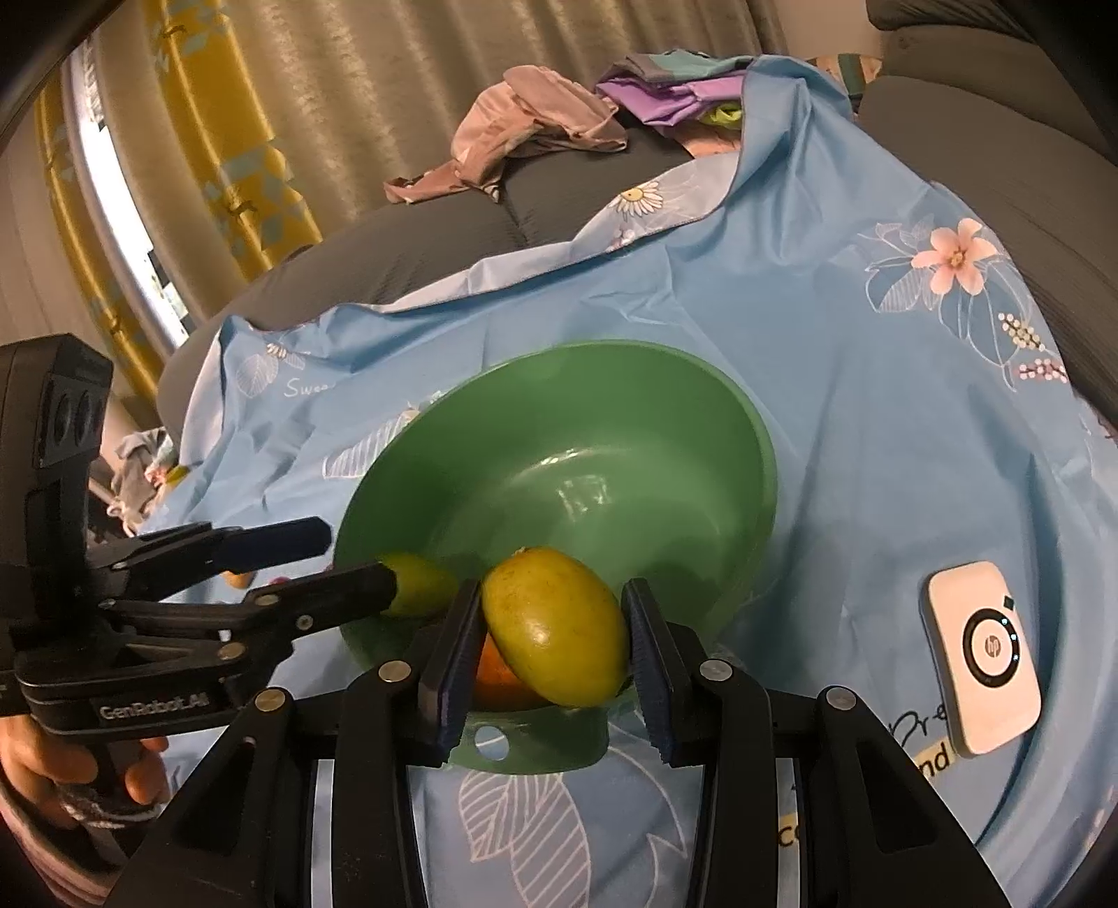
**To grasp the yellow-green fruit located at x=557, y=622, what opening width is needed? I need it in mm. Answer in a sentence.**
A grasp on the yellow-green fruit located at x=557, y=622 requires a jaw opening of about 31 mm.

**Estimate the true distance between the yellow-green fruit located at x=557, y=622 and the green bowl located at x=622, y=455. I need it in mm. Answer in a sentence.**
The distance of the yellow-green fruit located at x=557, y=622 from the green bowl located at x=622, y=455 is about 182 mm.

